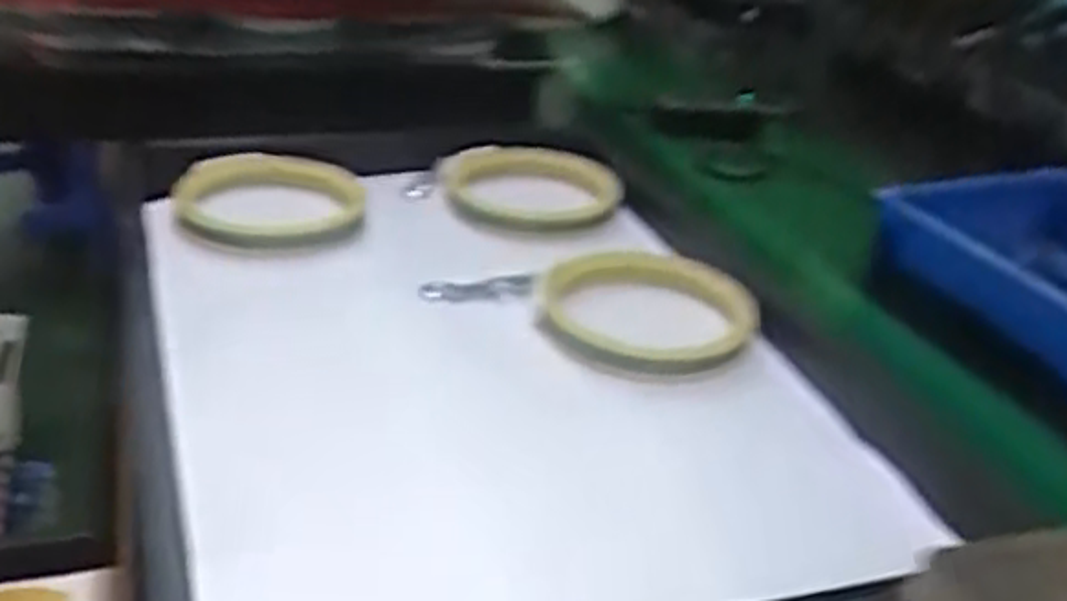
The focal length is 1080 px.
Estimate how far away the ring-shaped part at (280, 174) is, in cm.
73.1
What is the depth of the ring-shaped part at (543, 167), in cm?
79.6
